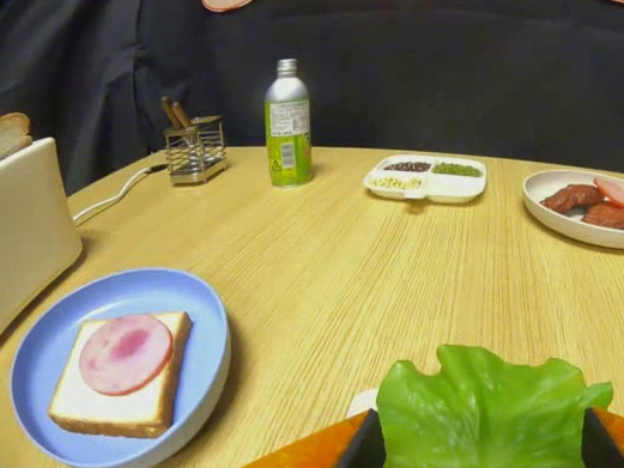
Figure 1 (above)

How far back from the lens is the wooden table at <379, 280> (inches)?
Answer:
13.0
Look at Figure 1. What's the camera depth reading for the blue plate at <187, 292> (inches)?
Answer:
11.8
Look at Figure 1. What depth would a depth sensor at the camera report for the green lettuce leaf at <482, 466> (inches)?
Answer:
4.7
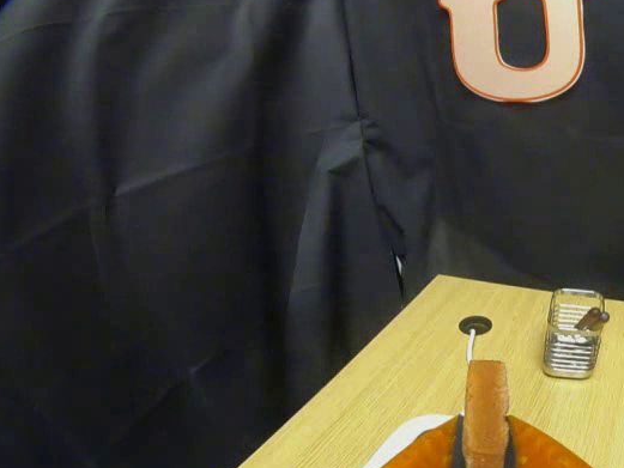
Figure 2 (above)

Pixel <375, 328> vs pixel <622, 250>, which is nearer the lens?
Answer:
pixel <622, 250>
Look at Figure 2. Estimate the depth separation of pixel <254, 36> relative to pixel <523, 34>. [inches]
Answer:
5.3
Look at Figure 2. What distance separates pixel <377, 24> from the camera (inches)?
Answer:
32.0
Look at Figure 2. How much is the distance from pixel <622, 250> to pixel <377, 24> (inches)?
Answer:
31.5
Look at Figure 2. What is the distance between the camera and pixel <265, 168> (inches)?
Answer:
31.1
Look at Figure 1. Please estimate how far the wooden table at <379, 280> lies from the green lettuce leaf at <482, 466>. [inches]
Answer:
8.7
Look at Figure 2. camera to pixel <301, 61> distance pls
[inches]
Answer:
31.4
